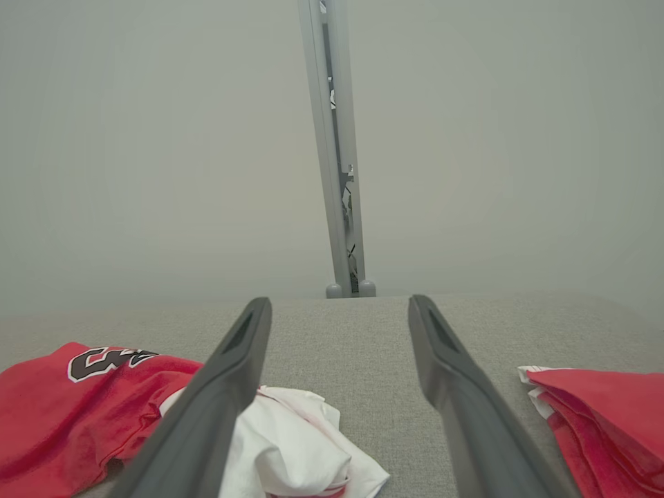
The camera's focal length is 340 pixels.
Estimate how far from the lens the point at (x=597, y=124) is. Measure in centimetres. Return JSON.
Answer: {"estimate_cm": 60.8}
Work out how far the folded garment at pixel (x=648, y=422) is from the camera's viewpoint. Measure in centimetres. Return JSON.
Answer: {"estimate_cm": 19.4}
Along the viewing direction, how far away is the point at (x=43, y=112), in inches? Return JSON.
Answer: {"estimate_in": 27.4}
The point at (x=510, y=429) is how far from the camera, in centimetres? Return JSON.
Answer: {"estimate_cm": 6.0}
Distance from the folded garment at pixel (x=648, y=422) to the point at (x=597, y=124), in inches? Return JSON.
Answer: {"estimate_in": 23.5}
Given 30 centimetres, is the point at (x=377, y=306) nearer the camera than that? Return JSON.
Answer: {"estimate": false}
